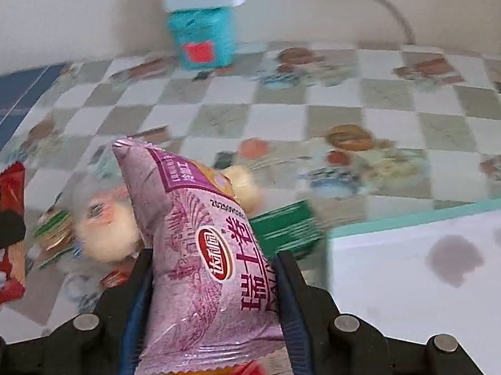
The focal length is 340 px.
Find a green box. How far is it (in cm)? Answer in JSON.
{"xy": [286, 229], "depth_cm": 25.9}
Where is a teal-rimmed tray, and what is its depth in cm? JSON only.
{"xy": [456, 215], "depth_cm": 22.7}
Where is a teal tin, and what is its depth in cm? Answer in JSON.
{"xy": [203, 38], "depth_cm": 43.8}
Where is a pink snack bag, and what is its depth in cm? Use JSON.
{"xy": [206, 253], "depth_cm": 9.9}
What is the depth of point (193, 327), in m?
0.088
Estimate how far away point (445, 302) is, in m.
0.204
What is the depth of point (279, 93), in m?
0.410
